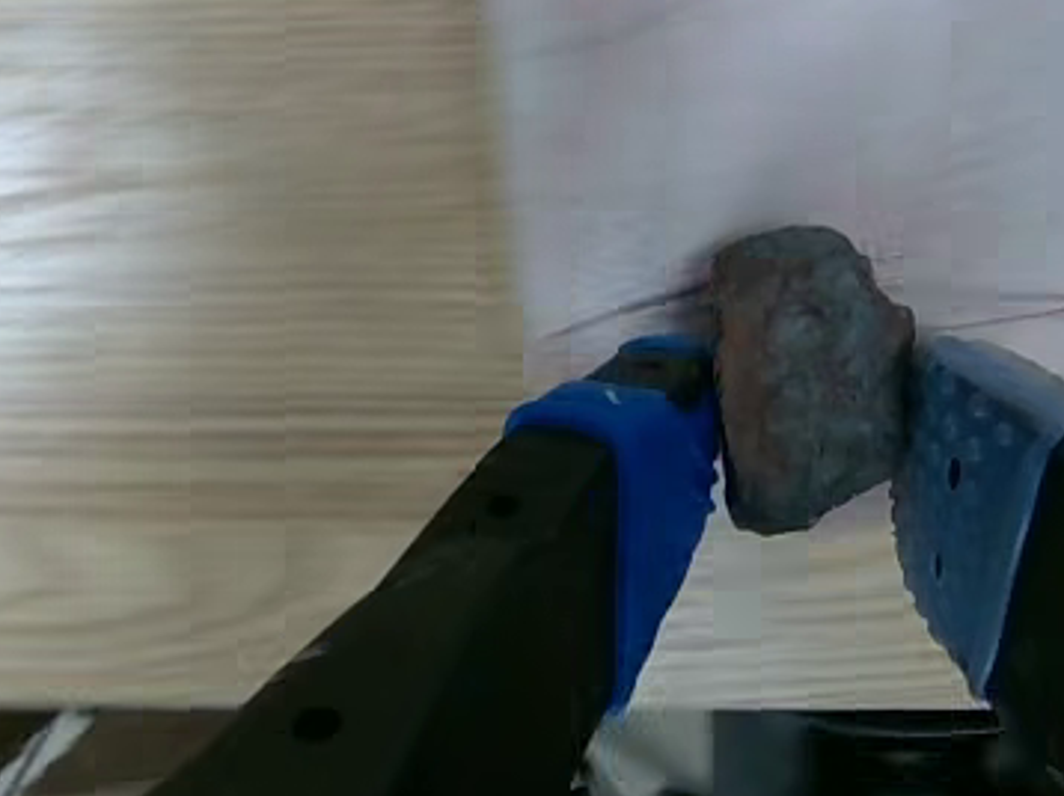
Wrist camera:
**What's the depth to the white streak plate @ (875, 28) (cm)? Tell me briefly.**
The camera sees the white streak plate @ (875, 28) at a depth of 10.1 centimeters.

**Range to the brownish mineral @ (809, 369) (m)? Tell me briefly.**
The z-distance from the camera to the brownish mineral @ (809, 369) is 0.129 meters.

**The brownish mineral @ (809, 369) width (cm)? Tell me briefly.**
Side to side, the width of the brownish mineral @ (809, 369) is about 2.2 centimeters.

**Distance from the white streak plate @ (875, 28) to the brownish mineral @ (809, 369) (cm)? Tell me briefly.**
distance from the brownish mineral @ (809, 369) to the white streak plate @ (875, 28) is roughly 4.1 centimeters

